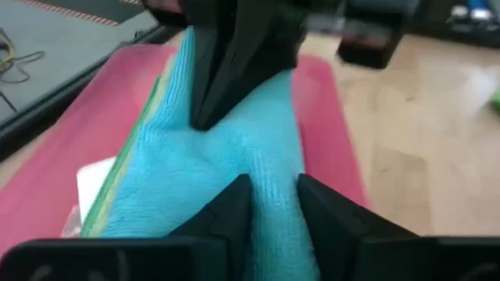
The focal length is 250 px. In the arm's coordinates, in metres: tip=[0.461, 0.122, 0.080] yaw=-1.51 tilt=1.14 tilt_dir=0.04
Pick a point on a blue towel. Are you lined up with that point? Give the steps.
Blue towel: pixel (273, 176)
Where the gripper would land if lowered straight down: (275, 186)
Gap right in the image ≈ -0.002 m
Gap up in the image ≈ 0.000 m
Image right, in the arm's axes = (cos(yaw), sin(yaw)) = (cos(-1.51), sin(-1.51)) = (0.061, -0.998)
Image up, in the arm's axes = (-sin(yaw), cos(yaw)) = (0.998, 0.061)
Move = gap right * image right + gap up * image up = -0.002 * (0.061, -0.998) + 0.000 * (0.998, 0.061) = (0.000, 0.002) m
Goal = tip + move = (0.461, 0.122) + (0.000, 0.002) = (0.461, 0.124) m
Length of the move = sqrt(0.000^2 + 0.002^2) = 0.002 m
Lined up (within 0.02 m)? 0.002 < 0.02, so yes
